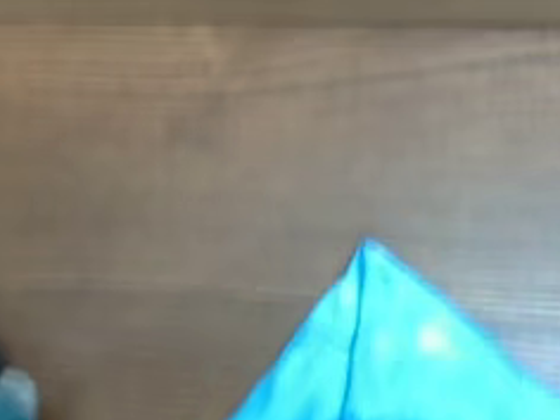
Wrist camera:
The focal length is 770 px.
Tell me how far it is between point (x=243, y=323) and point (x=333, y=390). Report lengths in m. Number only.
0.058

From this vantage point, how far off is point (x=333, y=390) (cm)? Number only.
39.7

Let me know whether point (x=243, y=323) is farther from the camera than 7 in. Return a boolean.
True

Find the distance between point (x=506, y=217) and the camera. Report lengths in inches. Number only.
16.5

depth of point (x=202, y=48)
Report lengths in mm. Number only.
462

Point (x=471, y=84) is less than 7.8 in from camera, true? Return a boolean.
False

